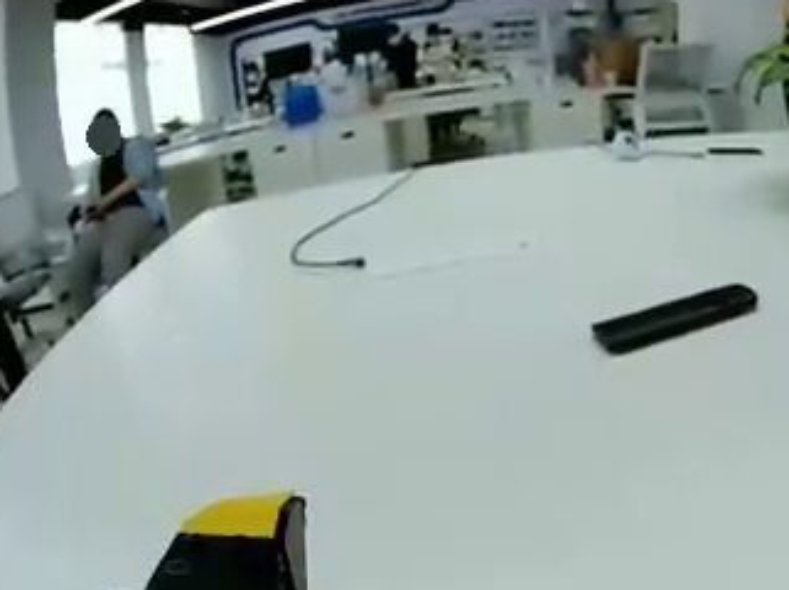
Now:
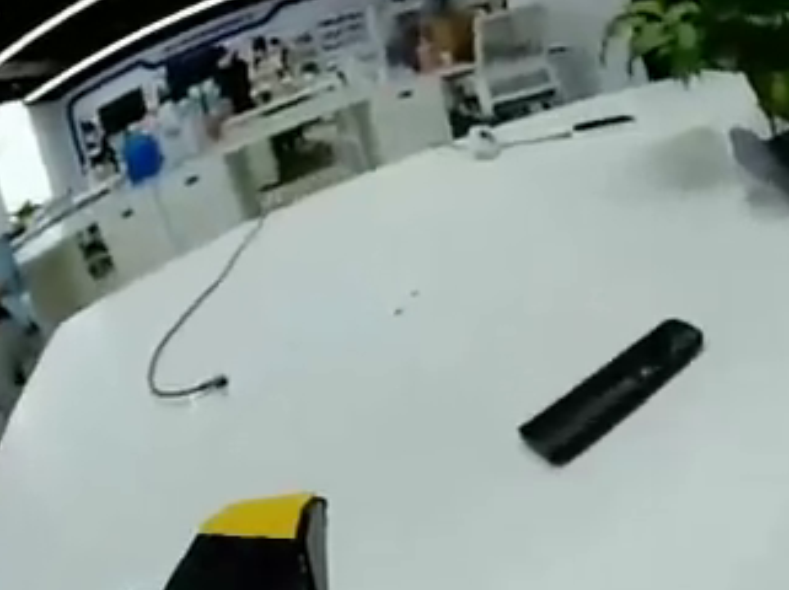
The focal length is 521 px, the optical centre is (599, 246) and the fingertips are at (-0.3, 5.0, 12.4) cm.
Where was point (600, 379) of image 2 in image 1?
[667, 308]
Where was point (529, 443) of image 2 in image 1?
[596, 335]
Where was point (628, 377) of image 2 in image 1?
[690, 311]
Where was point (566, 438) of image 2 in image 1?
[626, 337]
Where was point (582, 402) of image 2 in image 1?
[647, 319]
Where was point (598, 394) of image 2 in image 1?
[662, 317]
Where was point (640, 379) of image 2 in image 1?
[699, 314]
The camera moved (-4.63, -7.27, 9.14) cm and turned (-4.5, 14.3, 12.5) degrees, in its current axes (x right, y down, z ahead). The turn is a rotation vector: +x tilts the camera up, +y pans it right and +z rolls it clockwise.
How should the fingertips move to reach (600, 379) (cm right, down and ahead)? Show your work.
Same point in image 1: (667, 308)
Lens distortion: small
Without the rotation = (667, 308) rotated by (4.5, -14.3, -12.5) degrees = (545, 265)
Shift in y = 265 - 379 = -114 px
Pixels from centre = 265 - 246 = 19 px
Depth = (focal length * move down - pixels from centre * move ahead) / shift = (521 * (-7.27) - 19 * 9.14) / (-114) = (-3787.67 - 173.66) / (-114) = -3961.33 / (-114) = 34.7 cm
Right of the camera ~ 0.1 cm
Down from the camera ~ 9.1 cm
From the fingertips = (right, down, depth) - fingertips = (0.1, 9.1, 34.7) - (-0.3, 5.0, 12.4) = (0.4, 4.1, 22.3) cm
Between the fingers? no
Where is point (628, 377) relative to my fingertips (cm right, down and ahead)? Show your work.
Same point in image 1: (690, 311)
Lens distortion: small
Without the rotation = (690, 311) rotated by (4.5, -14.3, -12.5) degrees = (567, 262)
Shift in y = 262 - 377 = -115 px
Pixels from centre = 262 - 246 = 16 px
Depth = (focal length * move down - pixels from centre * move ahead) / shift = (521 * (-7.27) - 16 * 9.14) / (-115) = (-3787.67 - 146.24) / (-115) = -3933.91 / (-115) = 34.2 cm
Right of the camera ~ 1.9 cm
Down from the camera ~ 8.8 cm
From the fingertips = (right, down, depth) - fingertips = (1.9, 8.8, 34.2) - (-0.3, 5.0, 12.4) = (2.2, 3.8, 21.8) cm
Between the fingers? no
